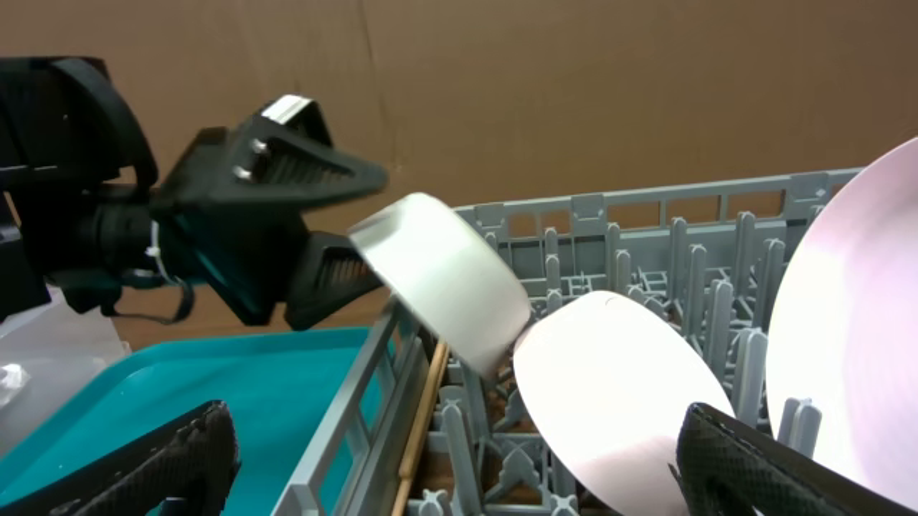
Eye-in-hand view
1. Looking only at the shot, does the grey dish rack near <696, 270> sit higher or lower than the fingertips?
higher
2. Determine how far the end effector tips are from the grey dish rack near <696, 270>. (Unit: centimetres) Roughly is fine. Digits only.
33
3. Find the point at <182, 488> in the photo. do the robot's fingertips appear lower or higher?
higher
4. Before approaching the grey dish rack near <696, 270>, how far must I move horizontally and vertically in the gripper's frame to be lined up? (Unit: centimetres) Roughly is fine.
right 19 / down 9
